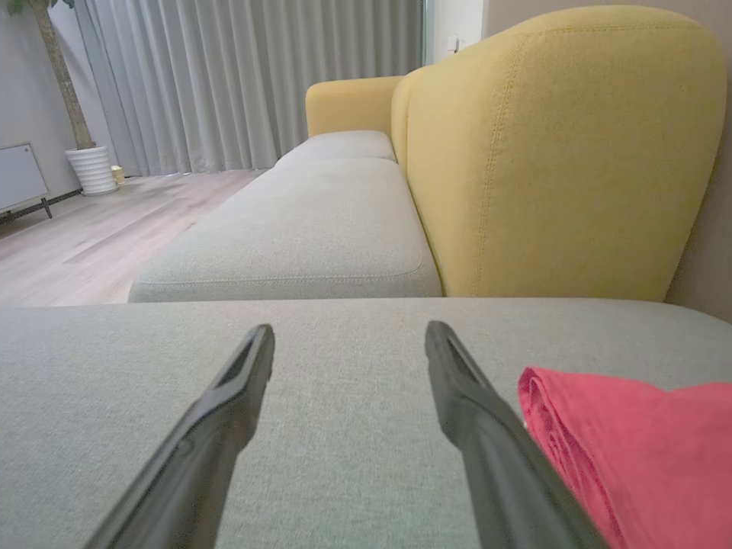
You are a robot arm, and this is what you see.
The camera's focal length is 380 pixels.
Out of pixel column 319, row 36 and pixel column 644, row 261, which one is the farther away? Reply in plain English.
Given pixel column 319, row 36 and pixel column 644, row 261, the farther one from the lens is pixel column 319, row 36.
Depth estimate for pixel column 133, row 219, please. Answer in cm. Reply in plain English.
The distance between the lens and pixel column 133, row 219 is 230.1 centimetres.
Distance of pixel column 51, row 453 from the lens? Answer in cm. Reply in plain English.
The camera is separated from pixel column 51, row 453 by 24.6 centimetres.
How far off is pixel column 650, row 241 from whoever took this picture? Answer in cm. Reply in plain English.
Judging by eye, pixel column 650, row 241 is 51.8 centimetres from the camera.
